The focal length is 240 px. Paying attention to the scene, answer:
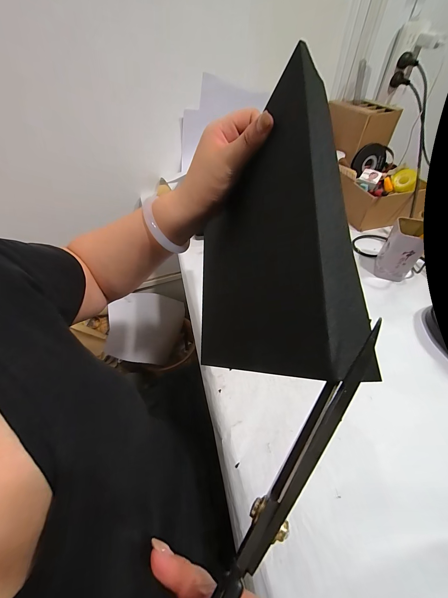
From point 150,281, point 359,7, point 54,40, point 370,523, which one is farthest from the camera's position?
point 150,281

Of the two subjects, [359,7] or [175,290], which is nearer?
[359,7]

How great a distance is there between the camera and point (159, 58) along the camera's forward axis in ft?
1.679

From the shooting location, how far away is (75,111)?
1.645 feet

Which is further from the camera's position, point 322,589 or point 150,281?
point 150,281

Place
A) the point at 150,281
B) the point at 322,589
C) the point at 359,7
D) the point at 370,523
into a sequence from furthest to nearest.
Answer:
the point at 150,281 → the point at 359,7 → the point at 370,523 → the point at 322,589

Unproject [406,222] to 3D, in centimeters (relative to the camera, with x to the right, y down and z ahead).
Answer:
(39.2, -16.5, 51.6)

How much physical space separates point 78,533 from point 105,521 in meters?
0.020

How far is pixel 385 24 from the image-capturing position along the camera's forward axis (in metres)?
0.642

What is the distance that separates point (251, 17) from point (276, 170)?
0.425 m

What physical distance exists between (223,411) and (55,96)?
0.661m

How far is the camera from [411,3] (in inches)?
25.09

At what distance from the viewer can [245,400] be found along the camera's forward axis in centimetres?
39.2

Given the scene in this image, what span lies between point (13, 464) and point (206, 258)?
0.294 metres

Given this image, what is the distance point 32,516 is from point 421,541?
0.394m

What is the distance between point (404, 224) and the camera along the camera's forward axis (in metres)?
0.520

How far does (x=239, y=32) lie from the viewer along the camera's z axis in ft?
1.504

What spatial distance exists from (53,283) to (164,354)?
2.374 ft

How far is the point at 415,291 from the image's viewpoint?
1.710 ft

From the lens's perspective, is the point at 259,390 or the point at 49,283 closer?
the point at 49,283

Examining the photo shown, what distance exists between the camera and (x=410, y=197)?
2.063 ft

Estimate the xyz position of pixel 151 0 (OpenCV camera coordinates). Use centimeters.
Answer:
(-11.0, -44.9, 36.1)

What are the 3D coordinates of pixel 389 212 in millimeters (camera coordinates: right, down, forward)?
(444, -232, 643)
